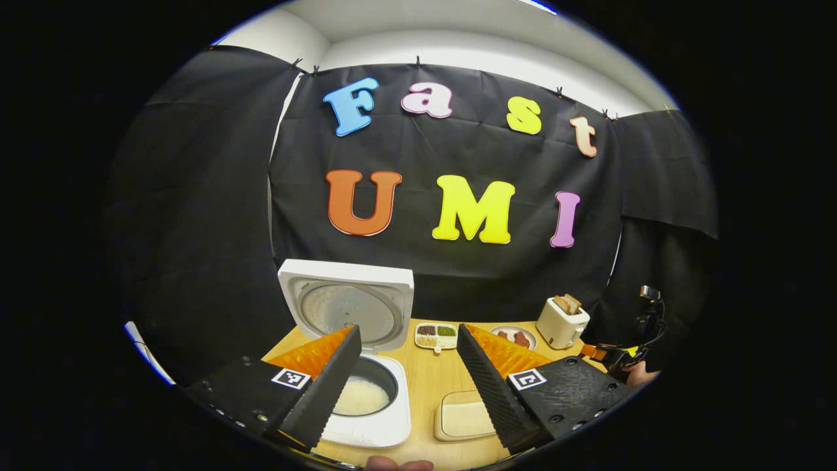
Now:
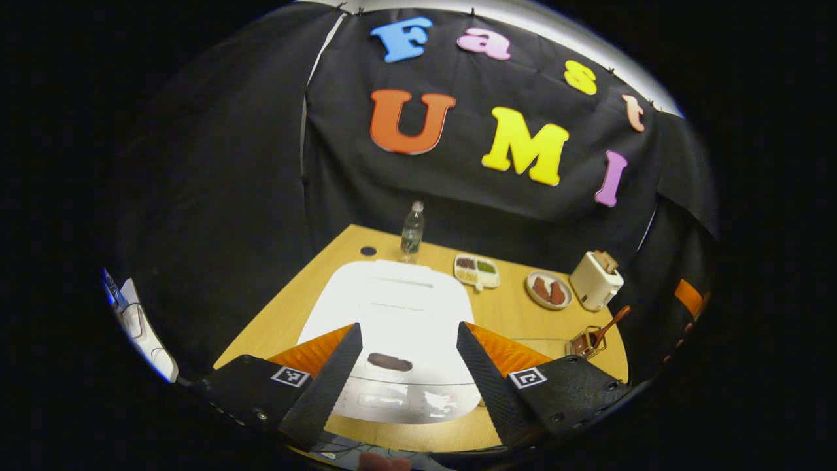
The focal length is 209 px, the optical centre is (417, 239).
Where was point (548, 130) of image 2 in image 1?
[494, 188]
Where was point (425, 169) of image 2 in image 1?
[381, 248]
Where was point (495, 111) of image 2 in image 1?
[440, 180]
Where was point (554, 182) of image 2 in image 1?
[505, 240]
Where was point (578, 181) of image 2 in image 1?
[530, 232]
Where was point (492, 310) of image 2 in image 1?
[451, 370]
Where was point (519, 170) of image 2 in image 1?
[469, 236]
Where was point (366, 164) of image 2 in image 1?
[328, 245]
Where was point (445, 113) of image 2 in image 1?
[393, 191]
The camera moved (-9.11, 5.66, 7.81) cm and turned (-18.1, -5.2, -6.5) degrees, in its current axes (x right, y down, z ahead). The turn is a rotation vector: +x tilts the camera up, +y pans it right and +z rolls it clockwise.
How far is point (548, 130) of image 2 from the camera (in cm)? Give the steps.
In image 1: (494, 188)
Lens distortion: too large to triangulate
Depth ≈ 58.5 cm
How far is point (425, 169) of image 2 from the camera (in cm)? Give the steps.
In image 1: (381, 248)
Lens distortion: too large to triangulate
Depth ≈ 74.1 cm
